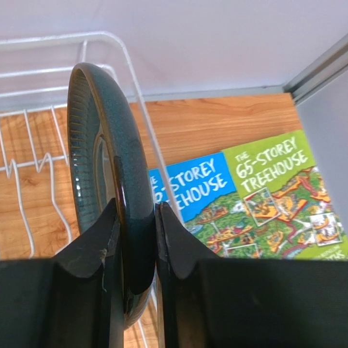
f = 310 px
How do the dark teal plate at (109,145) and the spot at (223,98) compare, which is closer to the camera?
dark teal plate at (109,145)
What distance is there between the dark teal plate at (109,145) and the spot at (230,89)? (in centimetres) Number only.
39.9
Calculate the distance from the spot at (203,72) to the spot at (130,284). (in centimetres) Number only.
35.3
